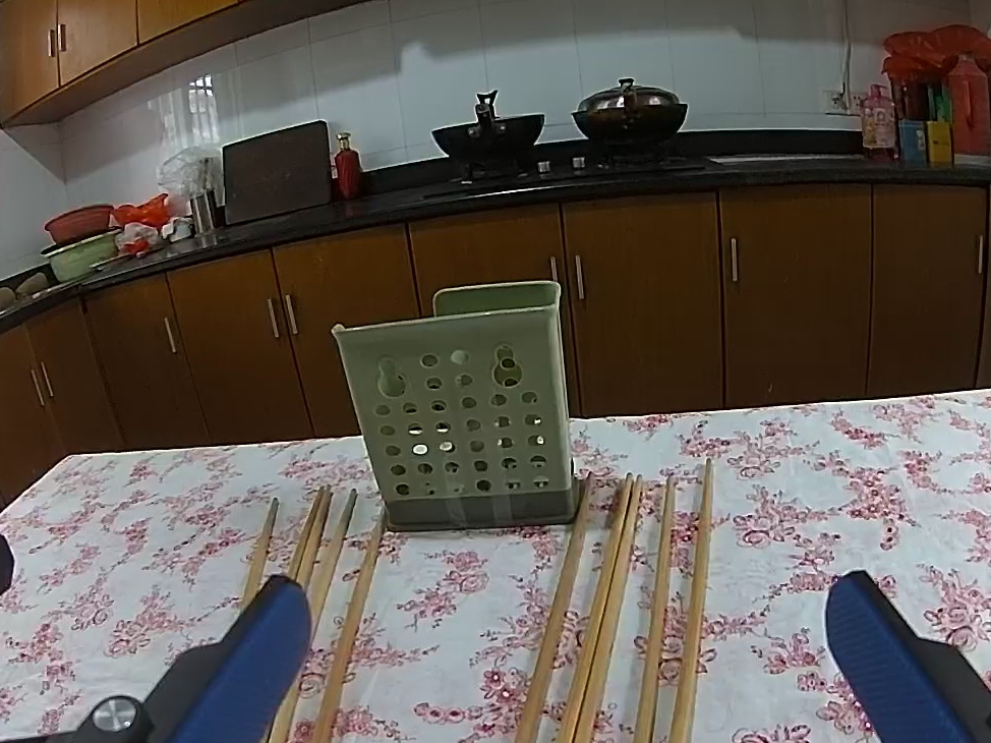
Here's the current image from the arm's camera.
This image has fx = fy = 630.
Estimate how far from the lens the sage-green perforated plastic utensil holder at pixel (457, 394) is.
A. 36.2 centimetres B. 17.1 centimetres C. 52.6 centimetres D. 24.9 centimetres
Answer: A. 36.2 centimetres
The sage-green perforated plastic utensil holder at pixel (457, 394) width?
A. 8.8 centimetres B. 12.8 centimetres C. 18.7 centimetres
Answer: B. 12.8 centimetres
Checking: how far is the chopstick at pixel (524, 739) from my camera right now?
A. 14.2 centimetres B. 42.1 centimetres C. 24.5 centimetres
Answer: C. 24.5 centimetres
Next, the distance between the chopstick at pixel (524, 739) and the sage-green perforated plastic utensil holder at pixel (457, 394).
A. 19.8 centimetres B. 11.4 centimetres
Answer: A. 19.8 centimetres
